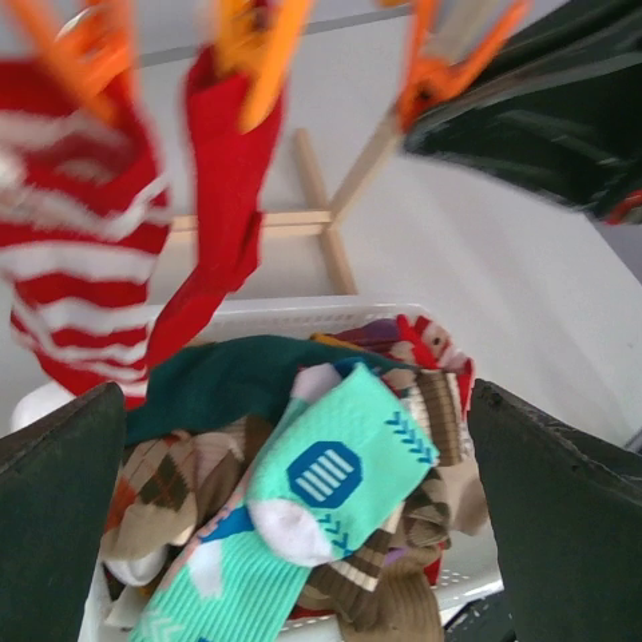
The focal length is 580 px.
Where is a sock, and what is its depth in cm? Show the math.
Location: (344, 462)
Edge pixels: (261, 534), (408, 416)
Size in the image = √((408 - 261)² + (534 - 416)²) = 189 px
Physical size ≈ 12.7 cm
Distance from the camera = focal length · physical size / size in the image = 580 · 12.7 / 189 = 39.0 cm
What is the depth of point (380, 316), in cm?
54.1
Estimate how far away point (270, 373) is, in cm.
42.5
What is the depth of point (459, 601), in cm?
48.0
